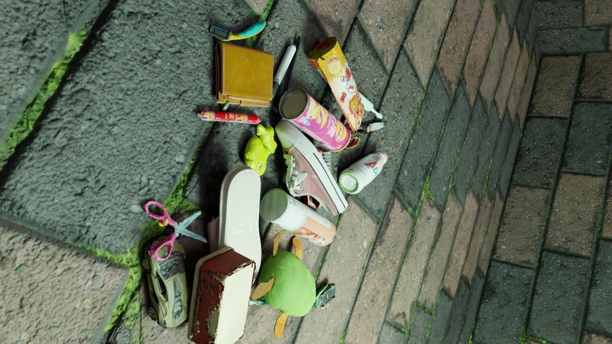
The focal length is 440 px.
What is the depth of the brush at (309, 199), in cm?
100.3
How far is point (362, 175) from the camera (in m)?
1.147
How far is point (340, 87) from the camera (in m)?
0.964
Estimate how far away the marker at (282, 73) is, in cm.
89.0
